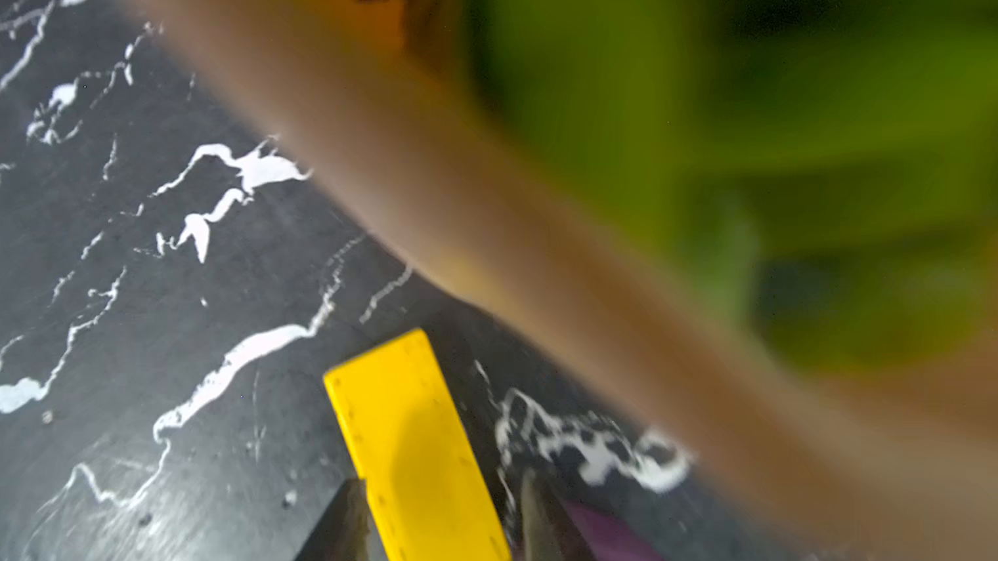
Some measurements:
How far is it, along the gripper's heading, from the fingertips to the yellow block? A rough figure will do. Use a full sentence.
The forward offset of the yellow block from the gripper's fingertips along the gripper's axis is 2 cm.
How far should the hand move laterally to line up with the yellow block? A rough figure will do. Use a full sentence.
Lining my fingers up with the yellow block takes a sideways move of 1 cm to the left.
